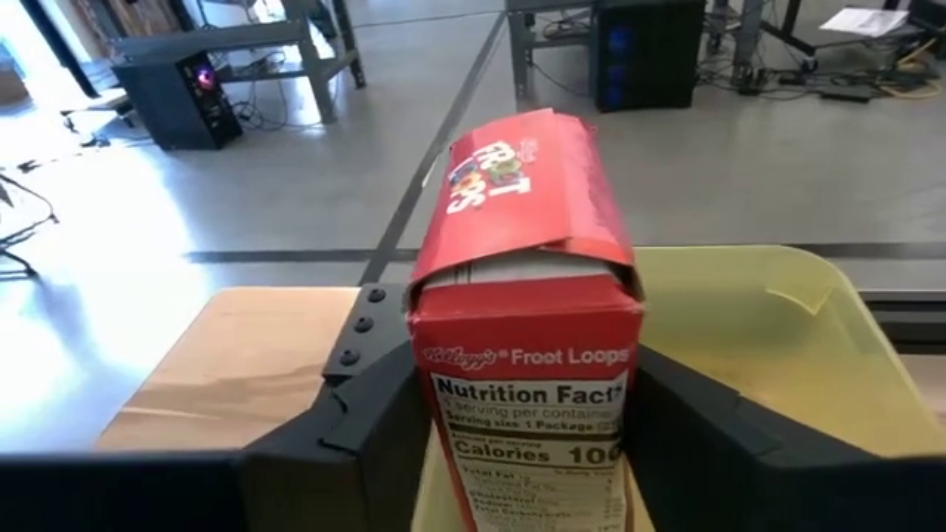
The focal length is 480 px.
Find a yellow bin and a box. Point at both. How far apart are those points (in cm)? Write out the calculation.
Yellow bin: pixel (760, 318), depth ≈ 17.8 cm
Box: pixel (526, 296), depth ≈ 7.2 cm
Difference across the image ≈ 10.0 cm
Depth difference = 17.8 - 7.2 = 10.6 cm
Total distance = √(difference across the image² + depth difference²) = √(10.0² + 10.6²) = 14.6 cm
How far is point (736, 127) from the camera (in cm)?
210.3
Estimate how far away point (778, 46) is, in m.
2.597
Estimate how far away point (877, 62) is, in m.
2.313
